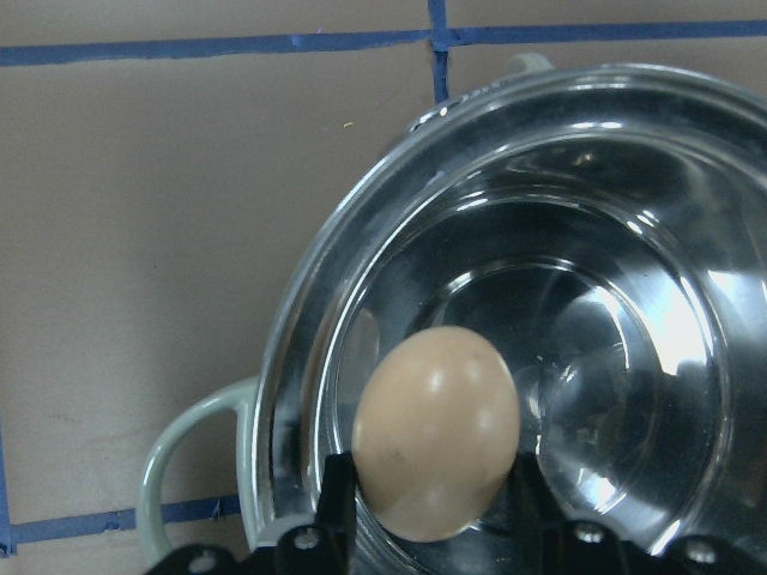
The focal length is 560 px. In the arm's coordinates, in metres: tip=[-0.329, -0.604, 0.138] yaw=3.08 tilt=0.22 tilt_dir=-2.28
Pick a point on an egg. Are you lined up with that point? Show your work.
Egg: at (436, 434)
Where the gripper would land: (429, 488)
Error right in the picture ≈ -0.001 m
Error up in the picture ≈ 0.020 m
Picture right, in the arm's axes = (cos(yaw), sin(yaw)) = (cos(3.08), sin(3.08)) = (-0.998, 0.062)
Picture up, in the arm's axes = (-sin(yaw), cos(yaw)) = (-0.062, -0.998)
Move = error right × picture right + error up × picture up = -0.001 × (-0.998, 0.062) + 0.020 × (-0.062, -0.998) = (0.000, -0.020) m
Target = tip + move = (-0.329, -0.604) + (0.000, -0.020) = (-0.329, -0.624) m
Distance to move = √(0.000² + (-0.020)²) = 0.02000 m
Lined up (within 0.02 m)? 0.02000 ≥ 0.02, so no
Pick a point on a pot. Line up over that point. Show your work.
Pot: at (672, 216)
Where the gripper would land: (429, 488)
Error right in the picture ≈ 0.122 m
Error up in the picture ≈ 0.092 m
Picture right, in the arm's axes = (cos(yaw), sin(yaw)) = (cos(3.08), sin(3.08)) = (-0.998, 0.062)
Picture up, in the arm's axes = (-sin(yaw), cos(yaw)) = (-0.062, -0.998)
Move = error right × picture right + error up × picture up = 0.122 × (-0.998, 0.062) + 0.092 × (-0.062, -0.998) = (-0.127, -0.084) m
Target = tip + move = (-0.329, -0.604) + (-0.127, -0.084) = (-0.456, -0.688) m
Distance to move = √((-0.127)² + (-0.084)²) = 0.152 m
Lined up to begin with (within 0.02 m)? 0.152 ≥ 0.02, so no
